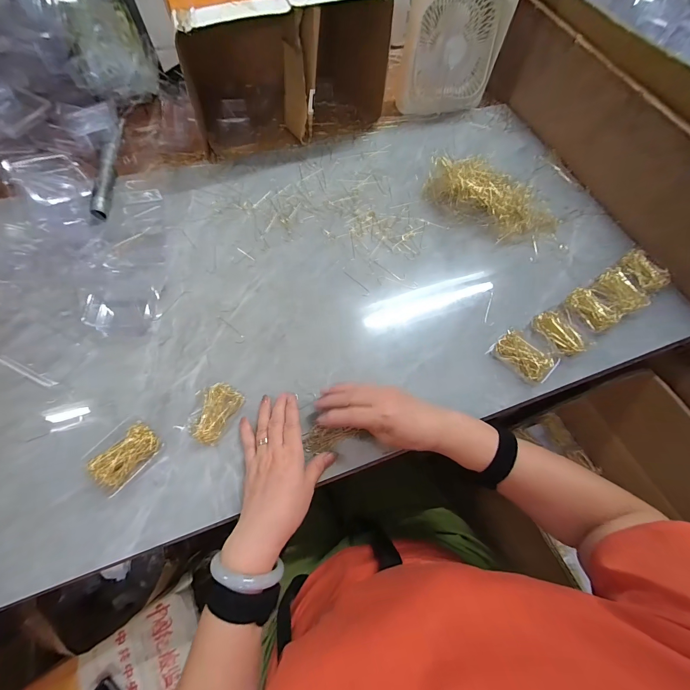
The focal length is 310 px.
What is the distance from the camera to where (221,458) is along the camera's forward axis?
0.375m

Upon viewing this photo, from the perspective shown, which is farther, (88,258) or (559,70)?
(559,70)

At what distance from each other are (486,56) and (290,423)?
2.762ft

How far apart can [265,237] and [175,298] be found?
6.79 inches

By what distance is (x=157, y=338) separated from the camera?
17.20 inches

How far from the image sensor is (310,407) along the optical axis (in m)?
0.402

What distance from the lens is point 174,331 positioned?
0.444 m

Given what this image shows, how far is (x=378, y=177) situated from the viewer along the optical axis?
1.961 feet

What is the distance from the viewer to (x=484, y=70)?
0.669 m

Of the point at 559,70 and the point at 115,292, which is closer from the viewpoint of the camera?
the point at 115,292

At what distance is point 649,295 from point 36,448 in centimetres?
88.7

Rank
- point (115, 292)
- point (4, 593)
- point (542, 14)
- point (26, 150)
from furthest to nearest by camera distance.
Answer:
1. point (542, 14)
2. point (26, 150)
3. point (115, 292)
4. point (4, 593)

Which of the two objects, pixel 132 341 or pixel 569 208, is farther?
pixel 569 208

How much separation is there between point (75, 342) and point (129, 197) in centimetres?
27.4

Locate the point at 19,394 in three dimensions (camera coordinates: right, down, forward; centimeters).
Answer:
(-41.6, 6.3, 39.8)

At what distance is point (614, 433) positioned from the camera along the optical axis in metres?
0.640

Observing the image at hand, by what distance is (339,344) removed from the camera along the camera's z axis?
1.437ft

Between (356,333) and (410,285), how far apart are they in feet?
0.421

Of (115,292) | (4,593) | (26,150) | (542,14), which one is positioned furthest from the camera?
(542,14)

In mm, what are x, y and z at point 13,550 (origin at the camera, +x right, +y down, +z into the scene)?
(-355, 220, 333)

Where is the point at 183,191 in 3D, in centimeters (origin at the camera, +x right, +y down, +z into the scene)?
(-28.9, -27.5, 55.6)

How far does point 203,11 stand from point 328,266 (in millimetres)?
378

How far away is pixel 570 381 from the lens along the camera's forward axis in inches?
17.59
